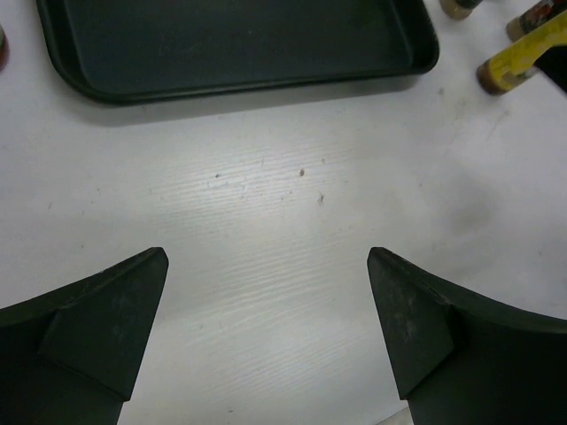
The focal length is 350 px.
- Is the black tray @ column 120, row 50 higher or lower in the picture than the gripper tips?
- In the picture, the black tray @ column 120, row 50 appears higher than the gripper tips.
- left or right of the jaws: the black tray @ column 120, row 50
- The lateral correction needed for the black tray @ column 120, row 50 is to the left.
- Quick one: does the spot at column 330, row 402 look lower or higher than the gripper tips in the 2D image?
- The spot at column 330, row 402 is lower in the 2D image.
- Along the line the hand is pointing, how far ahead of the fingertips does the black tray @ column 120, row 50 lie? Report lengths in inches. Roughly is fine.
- The gripper's remaining advance to be level with the black tray @ column 120, row 50 is 7 in.
